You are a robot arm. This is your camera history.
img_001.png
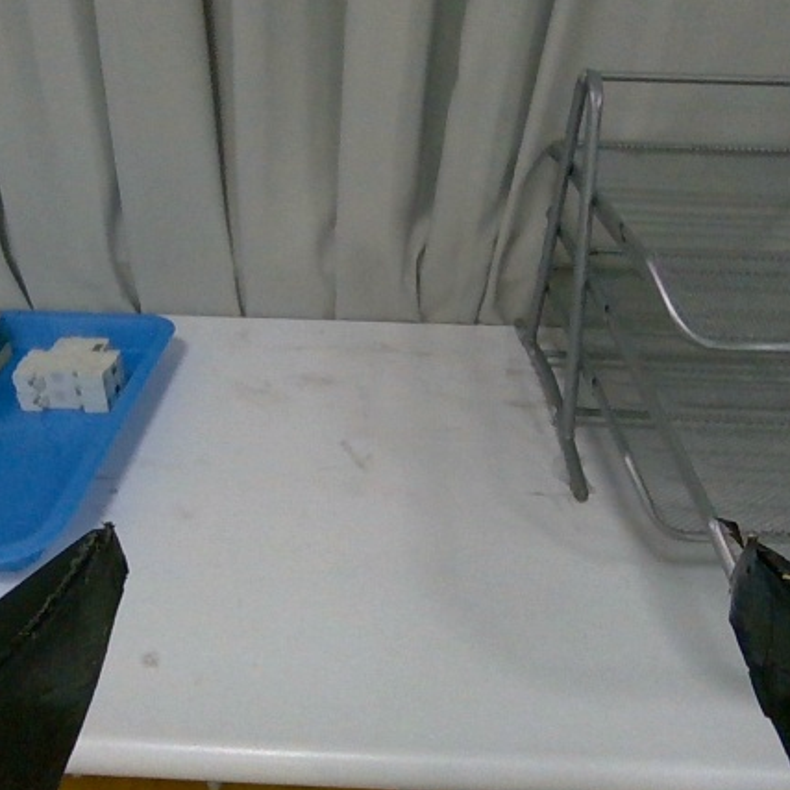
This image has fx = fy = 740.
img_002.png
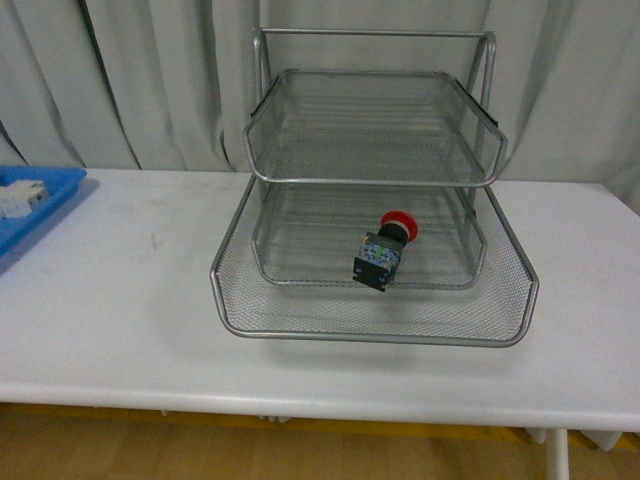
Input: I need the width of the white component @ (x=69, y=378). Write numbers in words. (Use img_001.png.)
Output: eight centimetres
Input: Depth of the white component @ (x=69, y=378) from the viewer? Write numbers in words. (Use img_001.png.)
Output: fifty-eight centimetres
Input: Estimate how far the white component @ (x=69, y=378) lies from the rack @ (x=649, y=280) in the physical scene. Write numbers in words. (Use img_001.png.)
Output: forty-three centimetres
